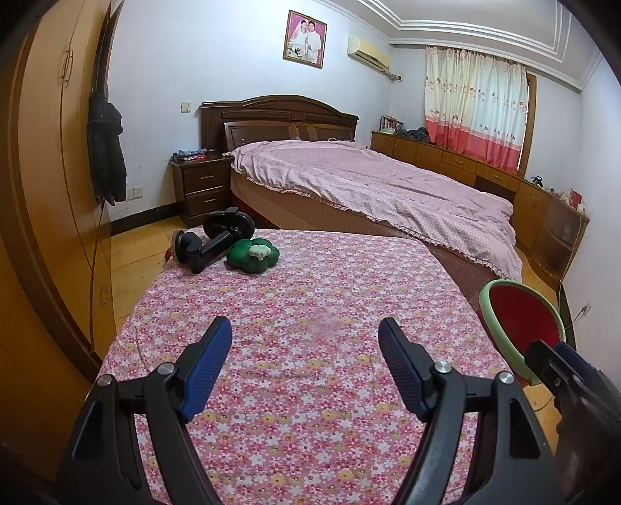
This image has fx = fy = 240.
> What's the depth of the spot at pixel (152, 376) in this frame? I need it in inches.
Roughly 2.5 inches from the viewpoint.
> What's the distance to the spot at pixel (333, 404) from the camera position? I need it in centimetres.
Around 21.5 centimetres.
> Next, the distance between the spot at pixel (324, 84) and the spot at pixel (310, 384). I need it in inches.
Looks like 117.9 inches.
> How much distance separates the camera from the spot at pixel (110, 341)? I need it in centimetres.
It's roughly 62.7 centimetres from the lens.
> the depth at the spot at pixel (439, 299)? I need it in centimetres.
Its depth is about 37.0 centimetres.
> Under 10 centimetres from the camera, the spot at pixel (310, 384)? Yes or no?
no
